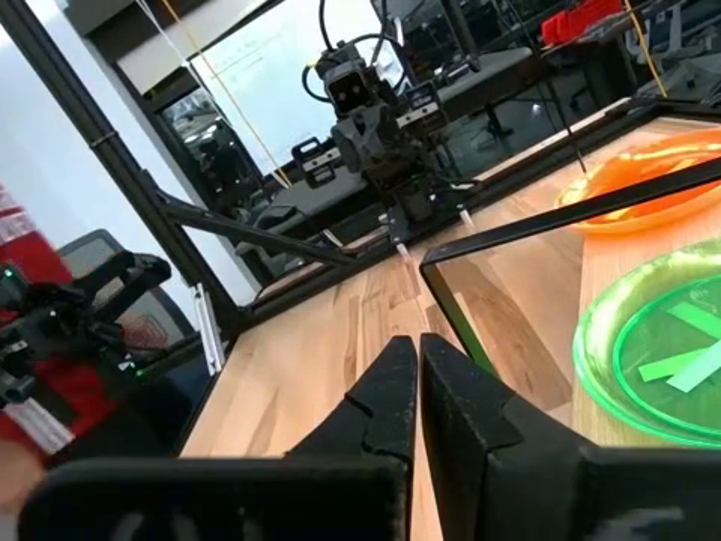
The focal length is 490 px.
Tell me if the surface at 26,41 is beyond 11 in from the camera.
yes
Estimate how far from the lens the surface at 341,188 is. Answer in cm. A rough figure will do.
roughly 117 cm
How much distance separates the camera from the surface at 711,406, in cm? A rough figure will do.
roughly 22 cm
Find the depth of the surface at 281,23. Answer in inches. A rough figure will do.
roughly 137 in
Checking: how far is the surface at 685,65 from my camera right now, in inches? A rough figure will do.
roughly 139 in
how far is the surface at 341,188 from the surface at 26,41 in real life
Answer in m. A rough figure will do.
roughly 0.66 m
